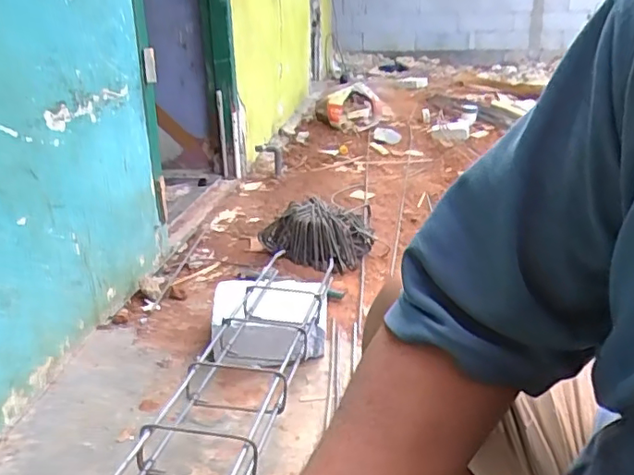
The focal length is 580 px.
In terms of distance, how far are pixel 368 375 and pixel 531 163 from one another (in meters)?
0.168

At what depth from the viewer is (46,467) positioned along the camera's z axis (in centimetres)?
89.8

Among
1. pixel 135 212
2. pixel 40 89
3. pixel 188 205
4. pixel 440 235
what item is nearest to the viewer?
pixel 440 235

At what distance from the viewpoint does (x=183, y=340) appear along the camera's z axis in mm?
1240

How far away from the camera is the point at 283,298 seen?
1.118 meters

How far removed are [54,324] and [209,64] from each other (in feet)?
4.785

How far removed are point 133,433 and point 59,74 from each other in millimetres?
687

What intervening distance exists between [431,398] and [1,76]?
2.958 ft

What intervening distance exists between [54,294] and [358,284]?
724 mm

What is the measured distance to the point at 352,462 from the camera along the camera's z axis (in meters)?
0.347

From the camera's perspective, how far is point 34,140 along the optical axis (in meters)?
1.030

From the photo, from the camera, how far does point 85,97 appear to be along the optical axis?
1226 millimetres

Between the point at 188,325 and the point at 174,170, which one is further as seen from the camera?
the point at 174,170

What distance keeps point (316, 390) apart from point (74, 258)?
557mm

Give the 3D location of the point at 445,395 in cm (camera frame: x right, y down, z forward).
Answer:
(8.1, 10.0, 36.4)

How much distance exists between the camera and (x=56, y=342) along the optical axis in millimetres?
1107

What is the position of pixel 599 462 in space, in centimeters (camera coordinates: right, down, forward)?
(18.2, 14.5, 37.3)

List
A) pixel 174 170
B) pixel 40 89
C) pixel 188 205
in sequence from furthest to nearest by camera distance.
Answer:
pixel 174 170, pixel 188 205, pixel 40 89

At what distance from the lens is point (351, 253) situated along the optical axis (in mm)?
1607

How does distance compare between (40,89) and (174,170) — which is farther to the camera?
(174,170)

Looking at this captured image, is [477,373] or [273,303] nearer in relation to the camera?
[477,373]

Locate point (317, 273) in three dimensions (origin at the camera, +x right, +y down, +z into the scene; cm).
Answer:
(0.1, 9.2, 149.7)

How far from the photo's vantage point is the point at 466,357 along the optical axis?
0.366 m
